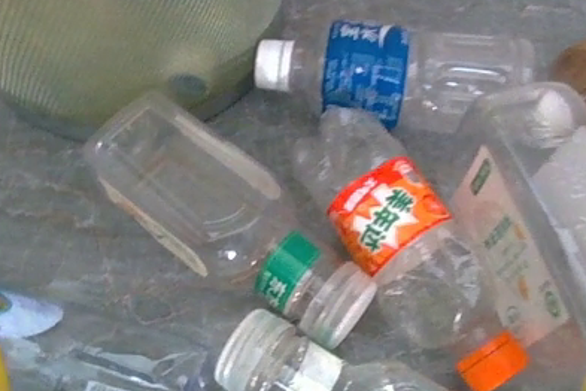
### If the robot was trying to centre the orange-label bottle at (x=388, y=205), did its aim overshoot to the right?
No.

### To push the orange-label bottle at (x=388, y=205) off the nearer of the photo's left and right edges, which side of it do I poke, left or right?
Left.

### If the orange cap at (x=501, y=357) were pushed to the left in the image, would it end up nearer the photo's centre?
Yes.

